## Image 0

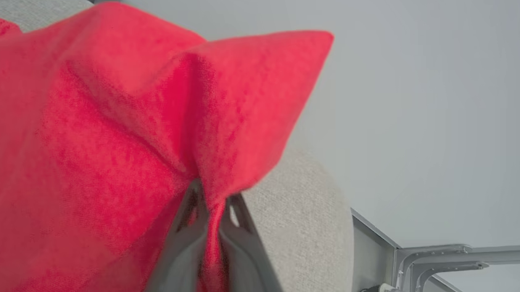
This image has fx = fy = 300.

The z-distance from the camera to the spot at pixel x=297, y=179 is 331mm.
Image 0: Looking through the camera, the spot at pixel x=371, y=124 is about 620mm away.
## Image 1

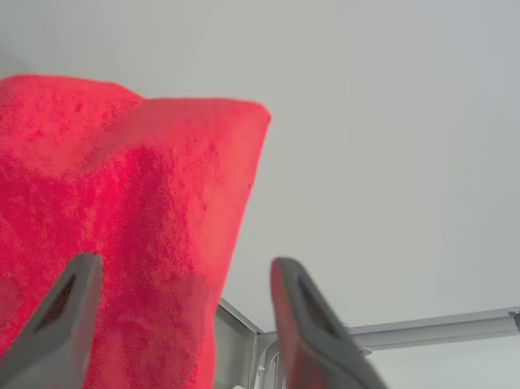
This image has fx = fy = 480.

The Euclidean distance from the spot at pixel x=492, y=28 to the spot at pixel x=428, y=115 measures 96mm.
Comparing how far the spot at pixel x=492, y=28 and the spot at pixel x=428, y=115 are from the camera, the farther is the spot at pixel x=428, y=115.
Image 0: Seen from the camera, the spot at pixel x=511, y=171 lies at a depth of 640mm.
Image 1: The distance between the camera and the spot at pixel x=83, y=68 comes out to 509mm.
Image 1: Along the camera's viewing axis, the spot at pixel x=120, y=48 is 492mm out.
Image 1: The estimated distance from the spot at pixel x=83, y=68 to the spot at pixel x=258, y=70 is 188mm.
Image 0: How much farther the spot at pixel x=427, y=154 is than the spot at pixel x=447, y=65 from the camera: 156mm.
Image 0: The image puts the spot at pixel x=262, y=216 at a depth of 274mm.
